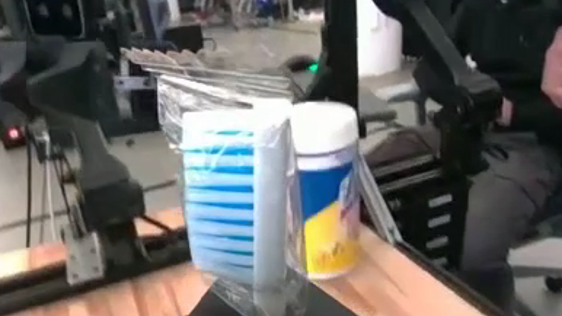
**Question:** Tell me the distance from the camera to the white bottle. Report lengths in cm. No need to be exact.
**Answer:** roughly 56 cm

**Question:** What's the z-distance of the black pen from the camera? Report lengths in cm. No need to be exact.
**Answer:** This photo doesn't show any black pen.

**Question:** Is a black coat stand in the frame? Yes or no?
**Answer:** no

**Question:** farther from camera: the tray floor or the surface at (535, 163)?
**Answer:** I can't see the tray floor here.

